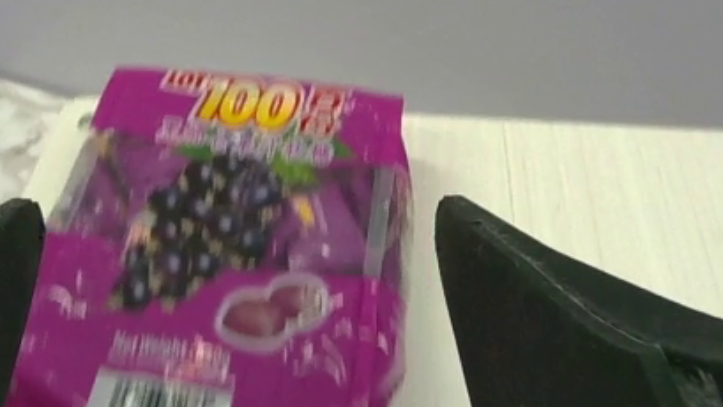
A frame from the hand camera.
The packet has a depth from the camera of 24 centimeters.
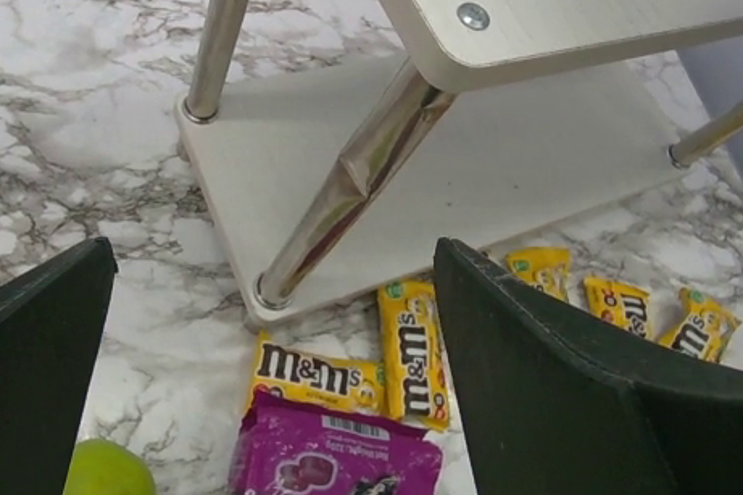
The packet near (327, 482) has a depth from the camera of 39 centimeters.
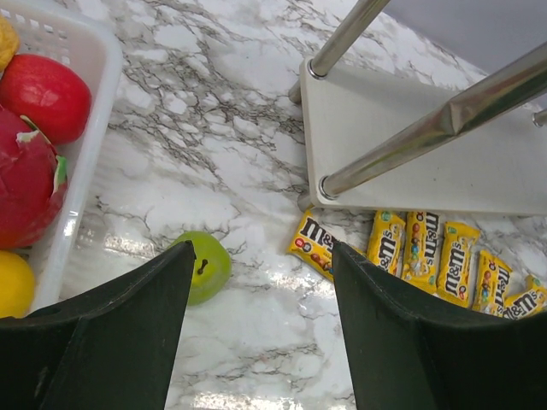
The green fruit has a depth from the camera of 31 centimeters.
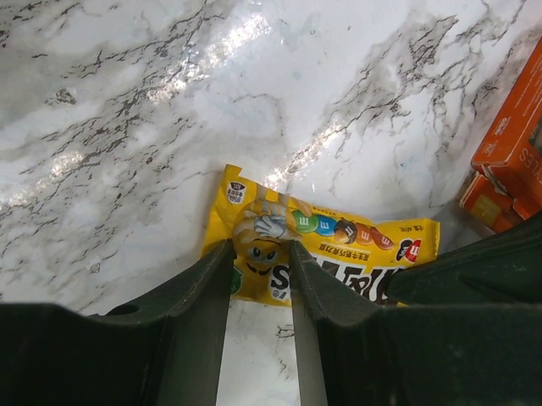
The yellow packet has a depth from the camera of 16 centimeters.
